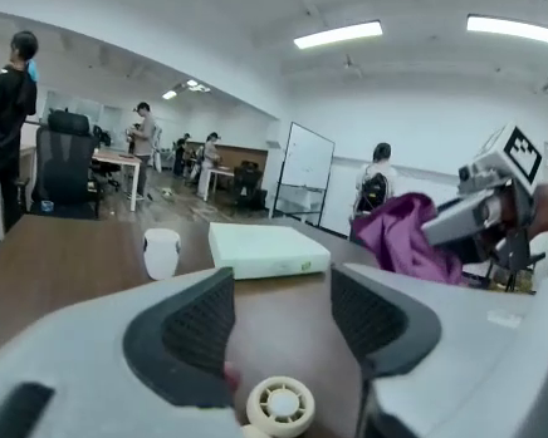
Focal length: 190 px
Query: The point at (431, 176) closer than 1.2 m to the lens?
Result: no
Query: Give an estimate of the distance between the point at (348, 191) and the point at (362, 8). I need it in m.
Result: 2.92 m
Query: How far is the point at (170, 235) from me, looking through this camera? I need it in m.
Result: 0.40 m
Query: Could you check if the point at (257, 281) is closer to the camera than 1 m?
Result: yes
Query: Assess if the point at (401, 156) is at a larger distance from the camera than the point at (348, 191).
Result: no
Query: From this vantage point, how far off is the point at (362, 8)? I need it in m.
Result: 1.36 m
